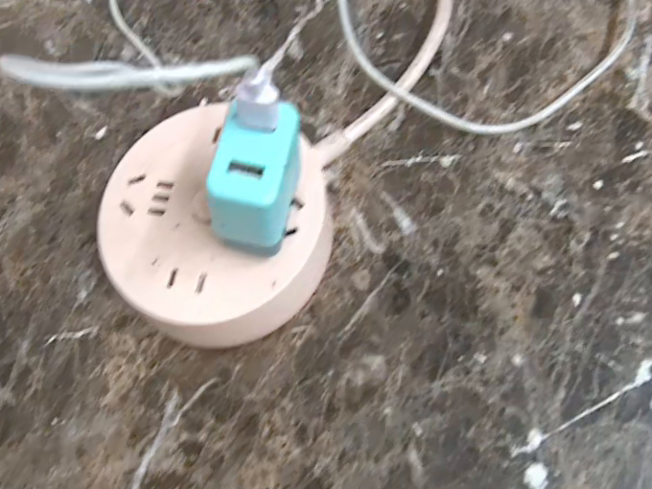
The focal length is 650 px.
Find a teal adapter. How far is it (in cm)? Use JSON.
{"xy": [254, 172], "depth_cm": 22.3}
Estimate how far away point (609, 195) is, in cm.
27.6
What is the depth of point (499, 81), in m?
0.311
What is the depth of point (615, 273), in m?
0.261
